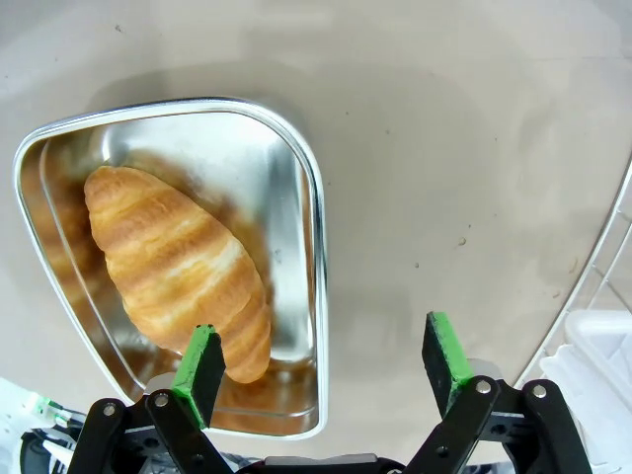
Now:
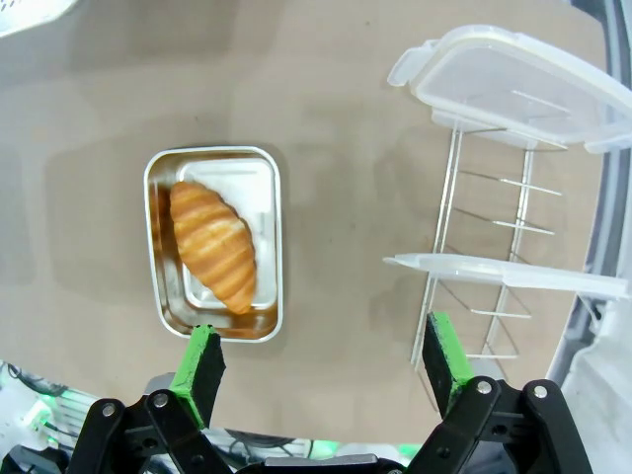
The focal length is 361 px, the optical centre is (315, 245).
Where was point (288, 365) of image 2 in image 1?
[329, 414]
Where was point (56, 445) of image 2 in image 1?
[64, 423]
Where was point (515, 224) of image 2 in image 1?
out of view
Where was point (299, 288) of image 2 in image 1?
[351, 335]
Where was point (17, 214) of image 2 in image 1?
out of view
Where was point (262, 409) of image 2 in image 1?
[291, 447]
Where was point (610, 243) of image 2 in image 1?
out of view
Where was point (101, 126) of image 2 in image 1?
out of view
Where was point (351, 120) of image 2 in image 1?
[483, 22]
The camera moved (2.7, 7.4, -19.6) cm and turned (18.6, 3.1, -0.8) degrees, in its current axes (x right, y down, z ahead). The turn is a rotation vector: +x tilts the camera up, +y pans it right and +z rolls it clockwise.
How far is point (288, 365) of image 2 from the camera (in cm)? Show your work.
Match in image 1: (329, 414)
Lens distortion: too large to triangulate
Estimated depth ≈ 40.9 cm
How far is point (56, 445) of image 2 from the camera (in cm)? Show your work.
Match in image 1: (64, 423)
Lens distortion: too large to triangulate
Estimated depth ≈ 59.7 cm
